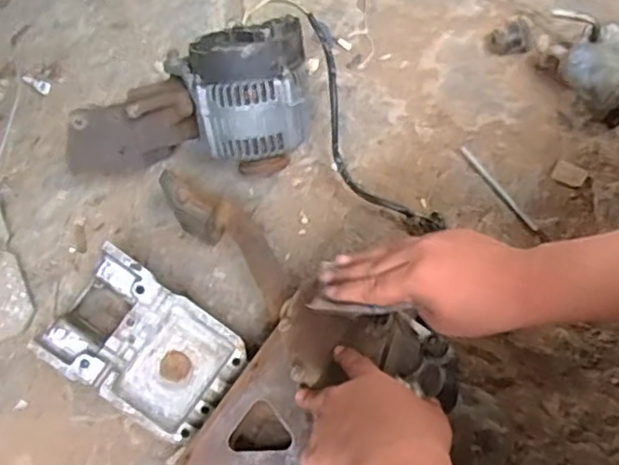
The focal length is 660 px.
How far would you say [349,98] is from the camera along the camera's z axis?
876 millimetres

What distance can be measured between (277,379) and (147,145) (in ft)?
0.99

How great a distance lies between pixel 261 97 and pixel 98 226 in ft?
0.90

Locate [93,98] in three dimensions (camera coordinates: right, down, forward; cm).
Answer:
(-29.0, -18.0, 88.9)

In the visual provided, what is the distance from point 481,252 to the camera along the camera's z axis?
0.50m

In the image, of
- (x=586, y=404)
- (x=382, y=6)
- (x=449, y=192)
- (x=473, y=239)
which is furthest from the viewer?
(x=382, y=6)

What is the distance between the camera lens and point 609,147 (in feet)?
2.70

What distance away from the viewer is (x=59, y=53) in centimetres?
90.8

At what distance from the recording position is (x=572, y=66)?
79.6 cm

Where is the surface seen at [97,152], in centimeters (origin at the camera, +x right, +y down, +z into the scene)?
(-24.2, -9.1, 75.4)

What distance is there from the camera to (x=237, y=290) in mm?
772

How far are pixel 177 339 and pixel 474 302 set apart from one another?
1.215 ft

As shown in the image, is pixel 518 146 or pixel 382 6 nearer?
pixel 518 146

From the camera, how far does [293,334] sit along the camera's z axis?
59.6cm

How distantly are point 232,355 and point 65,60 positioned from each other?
48.0 cm

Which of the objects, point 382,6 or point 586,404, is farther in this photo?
point 382,6

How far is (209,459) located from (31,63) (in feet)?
1.96

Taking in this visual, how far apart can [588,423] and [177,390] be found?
17.57 inches

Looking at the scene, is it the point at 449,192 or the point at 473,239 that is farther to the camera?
the point at 449,192

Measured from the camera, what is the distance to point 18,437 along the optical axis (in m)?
0.73

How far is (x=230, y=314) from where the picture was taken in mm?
770

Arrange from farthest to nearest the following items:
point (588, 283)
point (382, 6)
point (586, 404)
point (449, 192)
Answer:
point (382, 6)
point (449, 192)
point (586, 404)
point (588, 283)

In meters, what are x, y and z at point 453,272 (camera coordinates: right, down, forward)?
(0.107, 0.030, 0.493)
